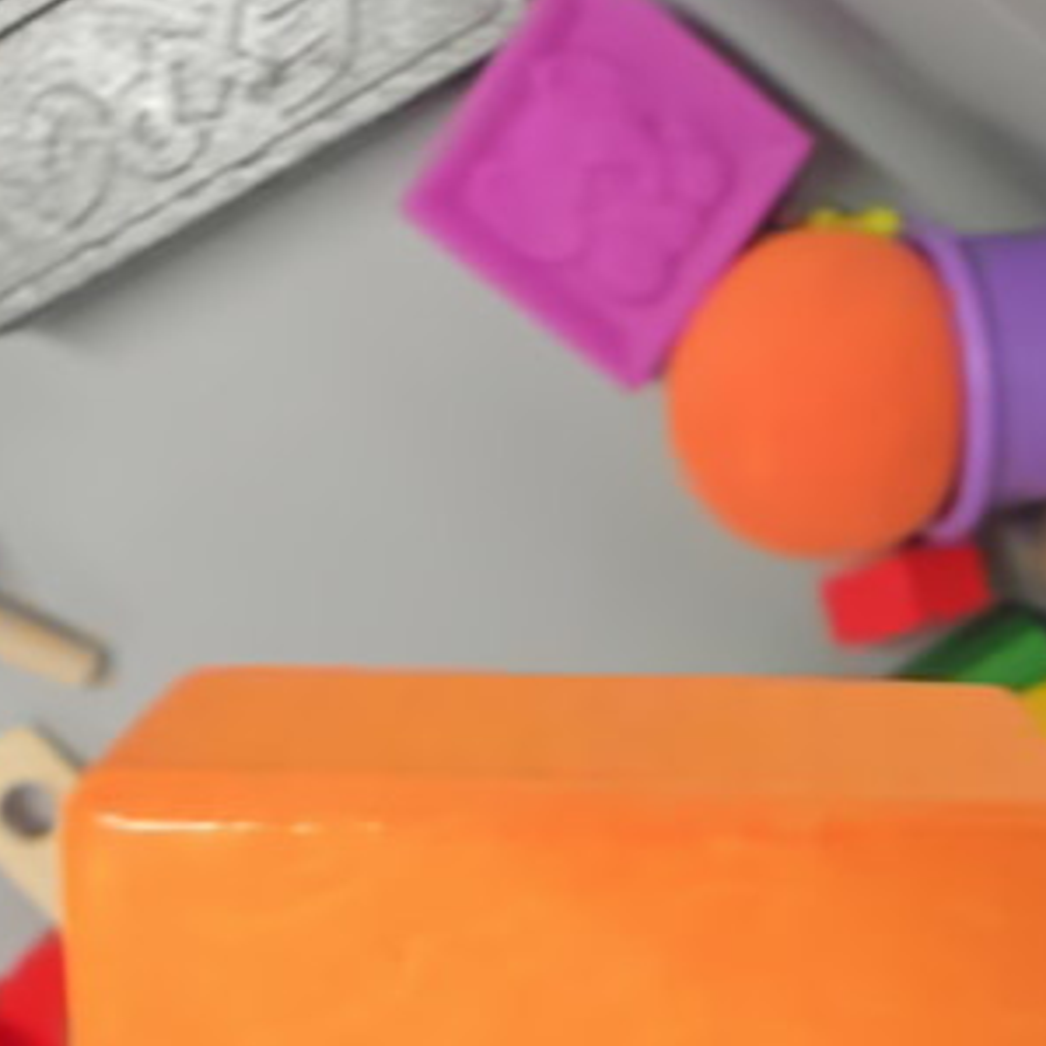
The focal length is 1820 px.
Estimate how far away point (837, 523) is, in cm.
32.8
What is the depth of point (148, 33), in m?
0.341
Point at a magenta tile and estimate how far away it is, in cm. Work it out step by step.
Pixel: (606, 166)
Edge pixels: (514, 296), (695, 39)
Size in pixels = √((695 - 514)² + (296 - 39)²) = 314 px
True size ≈ 5.4 cm
Depth = focal length · true size / size in pixels = 1820 · 5.4 / 314 = 31.3 cm
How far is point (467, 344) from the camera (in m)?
0.380
